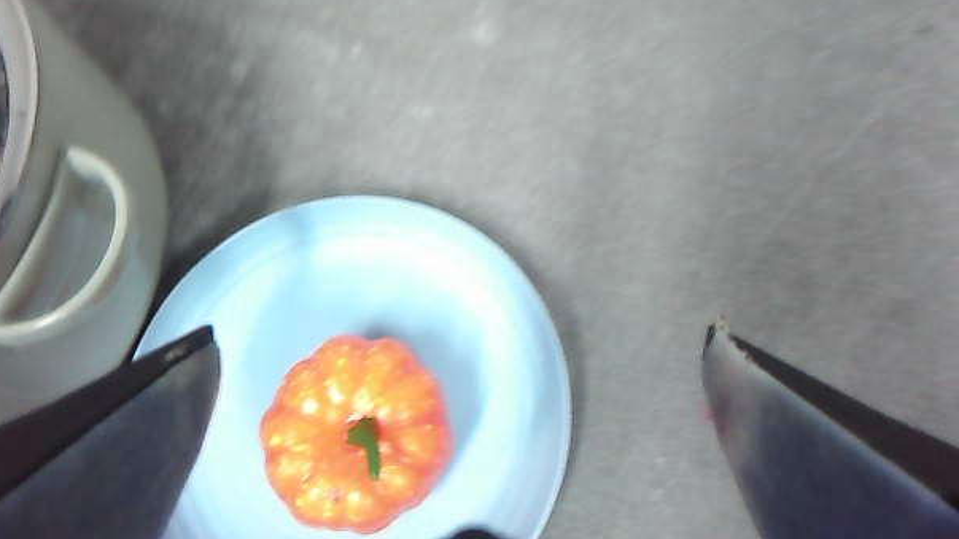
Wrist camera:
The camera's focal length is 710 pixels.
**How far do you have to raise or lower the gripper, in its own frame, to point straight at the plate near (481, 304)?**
Down: 3.9 inches.

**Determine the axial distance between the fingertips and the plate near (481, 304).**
About 7.7 inches.

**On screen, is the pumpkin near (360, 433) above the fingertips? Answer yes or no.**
No.

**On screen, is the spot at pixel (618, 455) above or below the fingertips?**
Below.

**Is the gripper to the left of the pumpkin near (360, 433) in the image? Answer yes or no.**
no

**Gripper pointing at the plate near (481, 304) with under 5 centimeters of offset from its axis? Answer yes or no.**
no

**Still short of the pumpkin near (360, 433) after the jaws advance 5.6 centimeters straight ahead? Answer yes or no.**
yes

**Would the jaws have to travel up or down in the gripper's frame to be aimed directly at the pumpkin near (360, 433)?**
Down.

